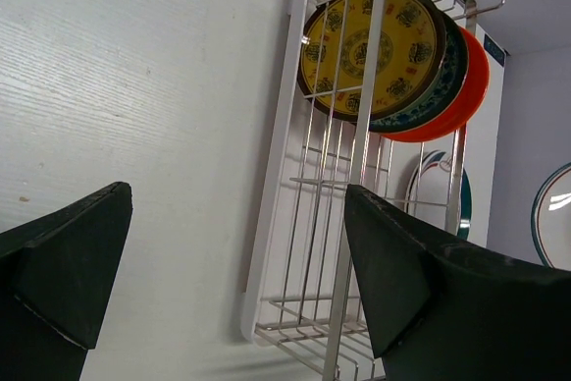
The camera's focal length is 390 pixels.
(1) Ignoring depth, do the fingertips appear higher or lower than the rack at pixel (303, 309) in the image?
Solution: higher
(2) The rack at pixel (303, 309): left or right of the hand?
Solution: right
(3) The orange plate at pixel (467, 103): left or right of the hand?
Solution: right
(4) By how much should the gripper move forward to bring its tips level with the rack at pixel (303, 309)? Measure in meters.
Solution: 0.068
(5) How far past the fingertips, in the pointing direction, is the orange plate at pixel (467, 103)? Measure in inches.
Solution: 8.4
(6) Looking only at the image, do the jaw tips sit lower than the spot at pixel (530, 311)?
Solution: no
